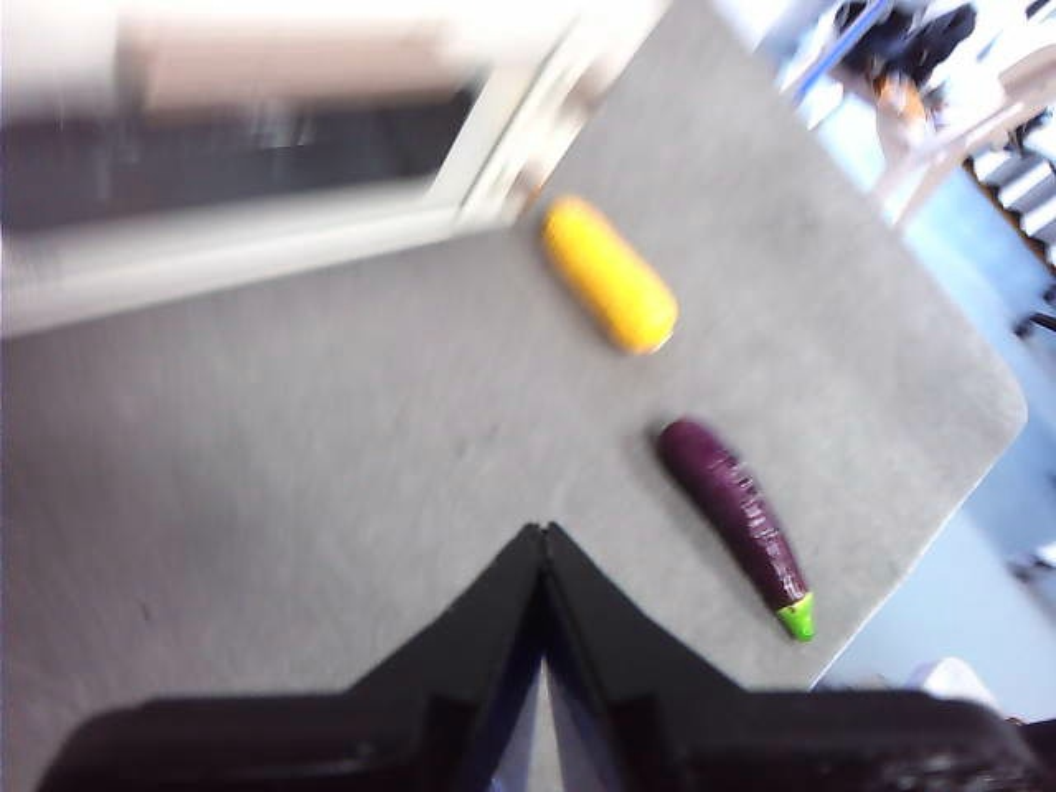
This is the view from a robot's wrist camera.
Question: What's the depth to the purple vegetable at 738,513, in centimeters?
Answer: 51.0 cm

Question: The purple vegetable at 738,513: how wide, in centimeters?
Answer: 4.0 cm

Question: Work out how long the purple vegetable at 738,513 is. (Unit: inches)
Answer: 6.2 in

